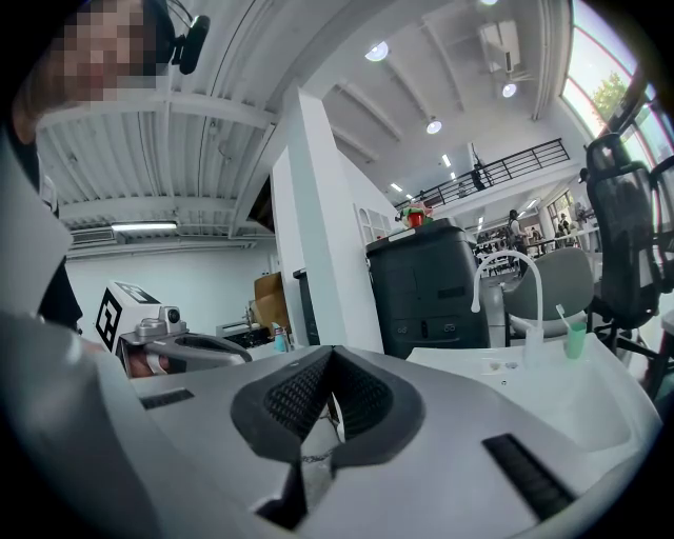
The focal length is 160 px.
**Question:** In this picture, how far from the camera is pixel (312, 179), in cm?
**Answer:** 73.5

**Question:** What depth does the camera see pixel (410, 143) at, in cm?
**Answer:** 427.3

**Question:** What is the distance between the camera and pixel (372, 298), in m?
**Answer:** 0.801

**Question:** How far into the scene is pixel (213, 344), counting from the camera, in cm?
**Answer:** 15.7

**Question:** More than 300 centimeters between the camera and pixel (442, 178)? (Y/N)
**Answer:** Y.

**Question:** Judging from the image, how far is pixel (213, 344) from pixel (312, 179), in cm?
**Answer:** 78.7

